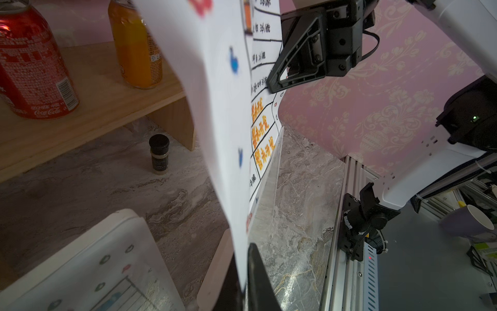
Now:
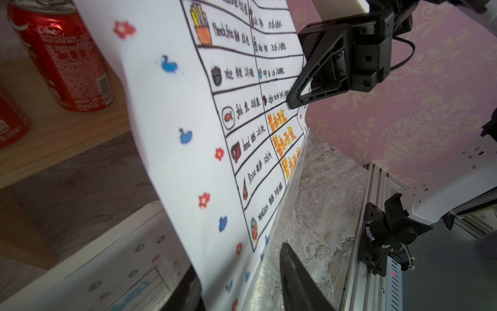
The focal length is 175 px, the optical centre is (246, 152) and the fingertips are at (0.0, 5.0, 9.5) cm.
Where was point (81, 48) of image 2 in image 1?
[34, 50]
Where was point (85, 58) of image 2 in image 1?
[40, 61]
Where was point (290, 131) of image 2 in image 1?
[264, 120]
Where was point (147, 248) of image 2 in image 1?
[113, 259]
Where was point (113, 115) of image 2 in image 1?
[79, 121]
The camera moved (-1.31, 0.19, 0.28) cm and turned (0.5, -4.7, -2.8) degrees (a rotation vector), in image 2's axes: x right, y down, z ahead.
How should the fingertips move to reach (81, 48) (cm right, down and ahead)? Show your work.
Match in image 1: (34, 50)
Lens distortion: small
With the camera's turn undone = (34, 50) rotated by (-0.5, 4.7, 2.8) degrees = (72, 52)
Disparity in x = 72 − 81 = -9 px, too small to triangulate
Depth by eye ≈ 19.0 cm
Right of the camera ≈ -18.0 cm
Down from the camera ≈ -10.7 cm
Offset = (right, down, depth) − fingertips = (-18.0, -10.7, 19.0) − (0.0, 5.0, 9.5) = (-18.0, -15.7, 9.5) cm
If I closed now, would that point be between the fingertips? no
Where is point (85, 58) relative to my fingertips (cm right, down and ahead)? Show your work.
Match in image 1: (40, 61)
Lens distortion: small
With the camera's turn undone = (40, 61) rotated by (-0.5, 4.7, 2.8) degrees = (76, 62)
Disparity in x = 76 − 85 = -9 px, too small to triangulate
Depth by eye ≈ 19.7 cm
Right of the camera ≈ -18.3 cm
Down from the camera ≈ -10.0 cm
Offset = (right, down, depth) − fingertips = (-18.3, -10.0, 19.7) − (0.0, 5.0, 9.5) = (-18.3, -15.0, 10.2) cm
If I closed now, would that point be between the fingertips? no
